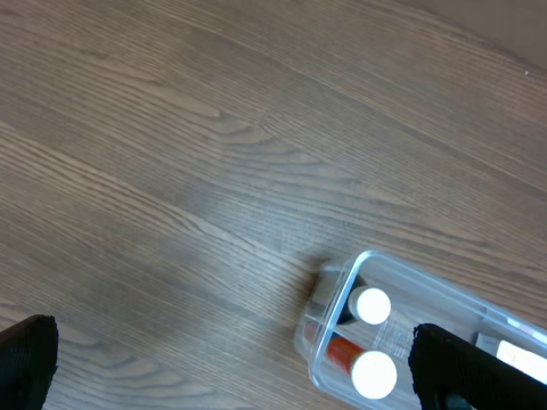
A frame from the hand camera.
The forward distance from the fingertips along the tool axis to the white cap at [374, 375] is 0.12m.
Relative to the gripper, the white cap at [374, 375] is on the right.
